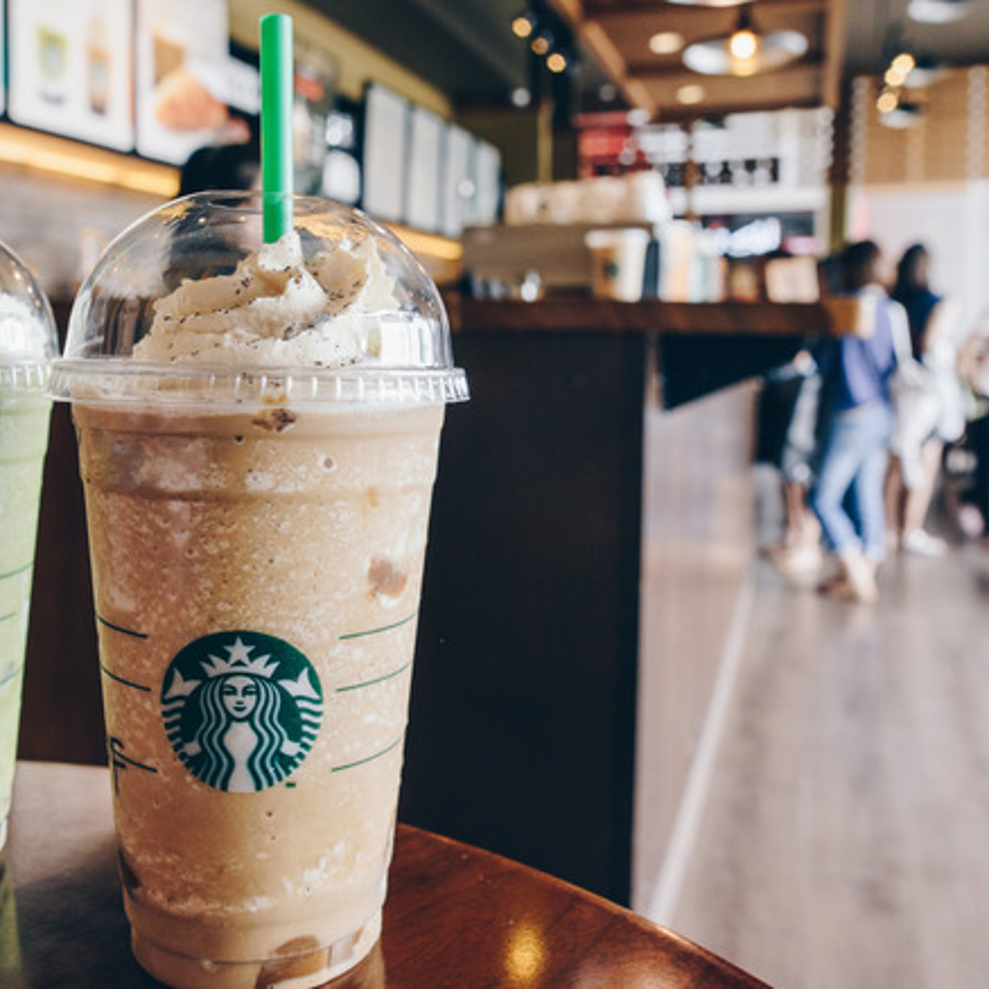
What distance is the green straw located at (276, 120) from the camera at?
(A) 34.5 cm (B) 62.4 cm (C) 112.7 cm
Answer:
A
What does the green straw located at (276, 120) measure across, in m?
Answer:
0.008 m
